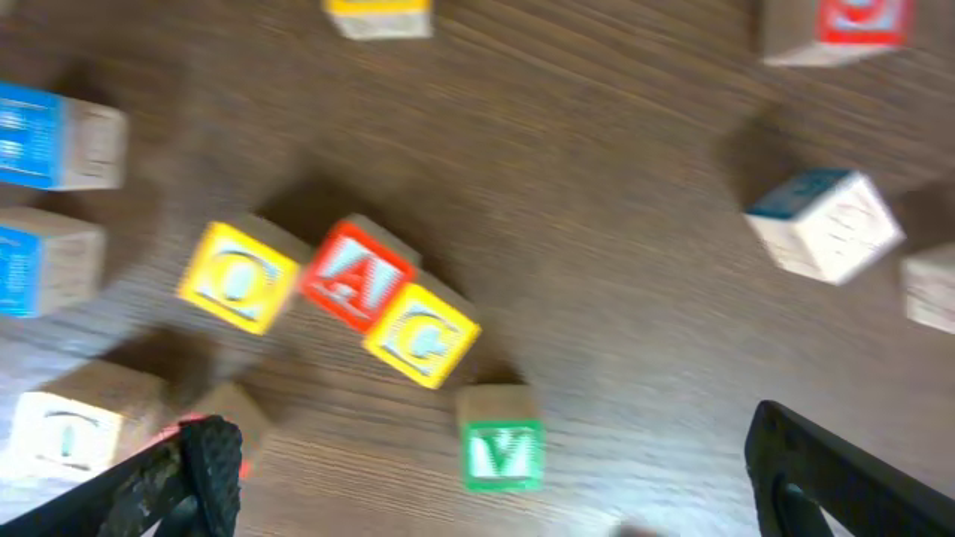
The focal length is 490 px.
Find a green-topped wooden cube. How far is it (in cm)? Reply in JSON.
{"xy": [499, 416], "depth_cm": 18.4}
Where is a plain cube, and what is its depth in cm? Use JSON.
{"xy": [824, 224], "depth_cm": 17.5}
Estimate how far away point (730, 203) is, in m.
0.20
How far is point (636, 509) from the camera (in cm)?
22.8
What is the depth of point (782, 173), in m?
0.20
